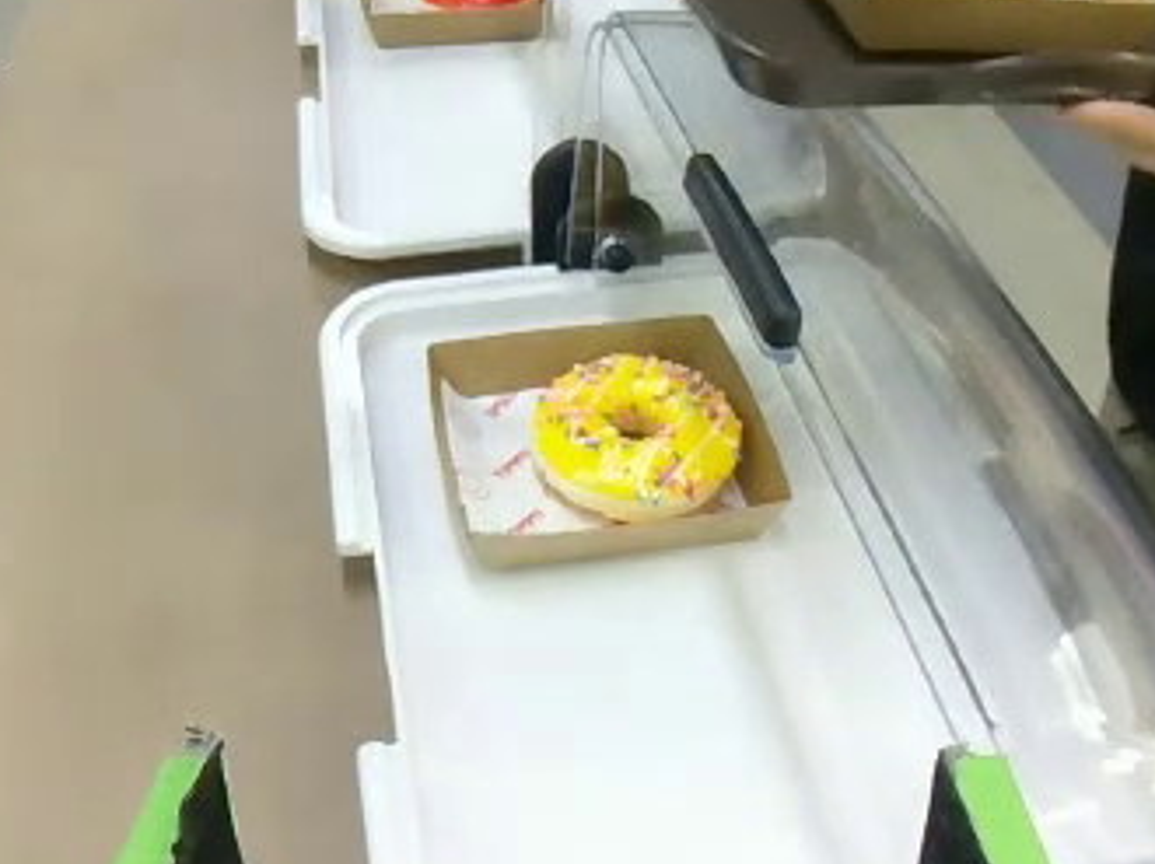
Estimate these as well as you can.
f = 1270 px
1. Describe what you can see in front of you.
I see a donut with sprinkles in an open cardboard box lined with printed paper, sitting on a white tray with a clear cover that has a black handle. Another white tray holding a cardboard box is behind it, and a dark tray is held up at the top right. My gripper's two fingertips show at the bottom of the view, and a brown surface lies to the left.
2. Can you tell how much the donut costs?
No, I can't tell the donut's price from this photo.
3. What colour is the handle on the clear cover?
The handle on the clear cover is black.
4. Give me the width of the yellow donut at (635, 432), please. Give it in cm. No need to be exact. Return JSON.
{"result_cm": 9}
